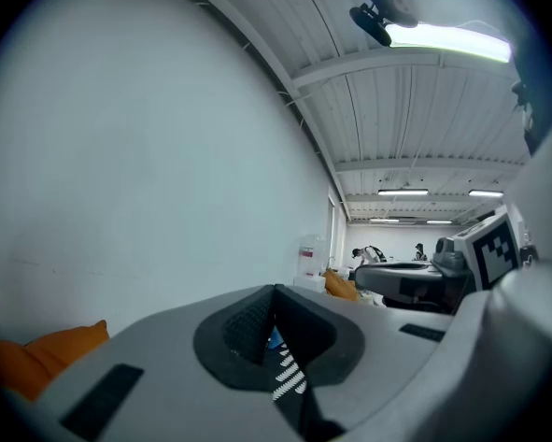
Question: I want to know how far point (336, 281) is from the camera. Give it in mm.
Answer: About 1701 mm

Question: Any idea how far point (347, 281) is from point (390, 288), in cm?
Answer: About 201.2 cm

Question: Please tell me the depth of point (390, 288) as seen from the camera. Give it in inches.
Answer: About 4.5 in

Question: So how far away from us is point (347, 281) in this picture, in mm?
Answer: About 1755 mm

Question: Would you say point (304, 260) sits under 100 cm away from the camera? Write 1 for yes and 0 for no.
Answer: 0

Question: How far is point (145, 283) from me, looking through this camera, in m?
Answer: About 0.337 m

